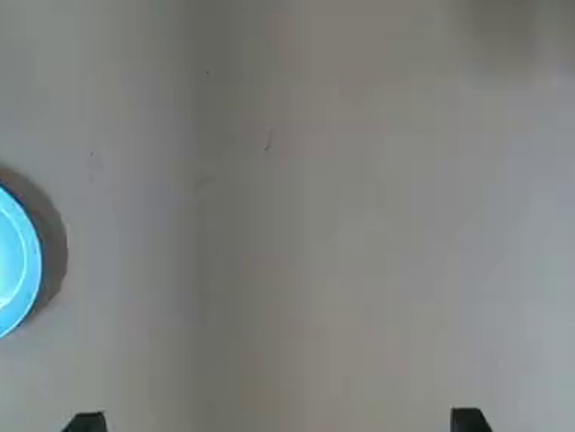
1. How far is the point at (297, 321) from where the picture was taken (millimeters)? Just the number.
656
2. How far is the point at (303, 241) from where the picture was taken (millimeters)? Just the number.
643
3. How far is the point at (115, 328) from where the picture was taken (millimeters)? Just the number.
673
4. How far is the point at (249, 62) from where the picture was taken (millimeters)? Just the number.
620
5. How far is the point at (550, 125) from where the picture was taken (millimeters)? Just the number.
604
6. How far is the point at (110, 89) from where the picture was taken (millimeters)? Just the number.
635
